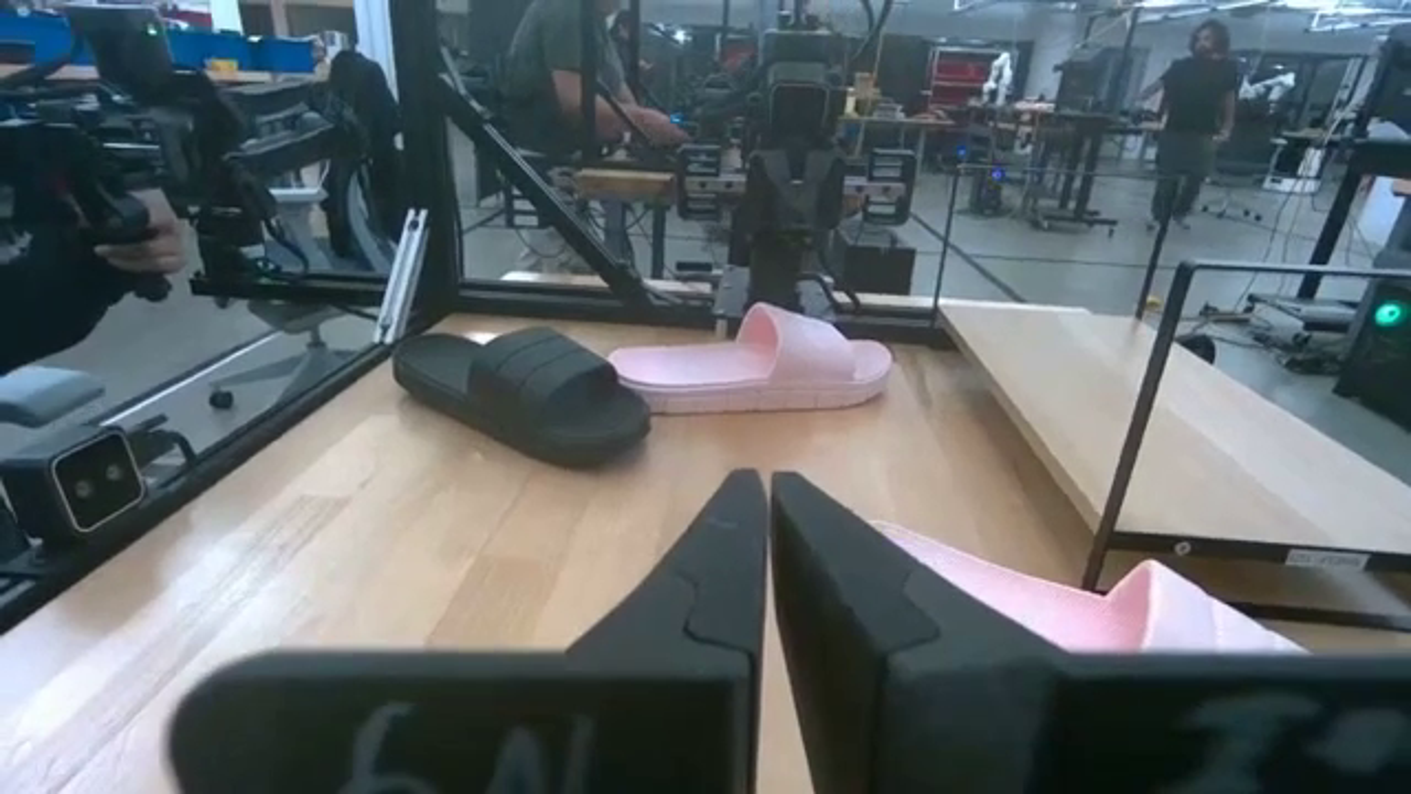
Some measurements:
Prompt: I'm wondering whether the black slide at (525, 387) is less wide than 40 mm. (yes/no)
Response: No.

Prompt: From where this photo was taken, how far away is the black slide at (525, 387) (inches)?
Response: Approx. 18.7 in.

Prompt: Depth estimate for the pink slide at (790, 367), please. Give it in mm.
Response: Approx. 563 mm.

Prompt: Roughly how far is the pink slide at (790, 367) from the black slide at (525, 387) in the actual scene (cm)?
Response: Approx. 20.5 cm.

